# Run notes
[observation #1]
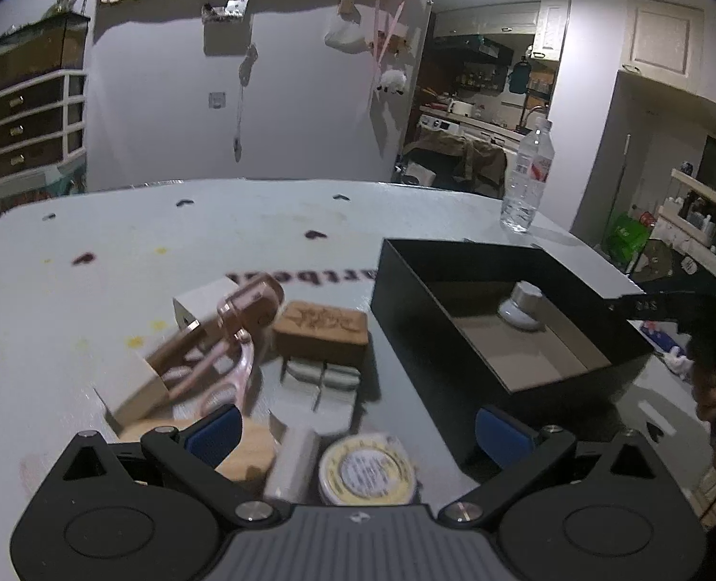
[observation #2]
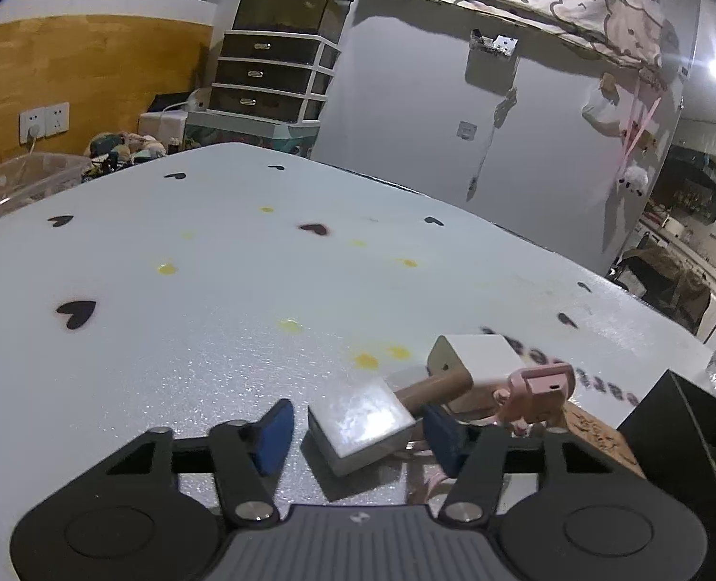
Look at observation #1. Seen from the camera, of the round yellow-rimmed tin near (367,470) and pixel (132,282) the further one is pixel (132,282).
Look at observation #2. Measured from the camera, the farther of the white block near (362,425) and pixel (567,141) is pixel (567,141).
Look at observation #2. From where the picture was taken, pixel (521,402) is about 0.162m away.
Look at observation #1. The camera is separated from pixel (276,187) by 0.582m.
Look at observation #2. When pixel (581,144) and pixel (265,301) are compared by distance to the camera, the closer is pixel (265,301).
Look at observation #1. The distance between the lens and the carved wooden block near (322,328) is 0.231m.
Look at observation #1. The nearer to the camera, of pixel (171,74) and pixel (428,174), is pixel (171,74).
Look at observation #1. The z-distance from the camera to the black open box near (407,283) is 0.250m.
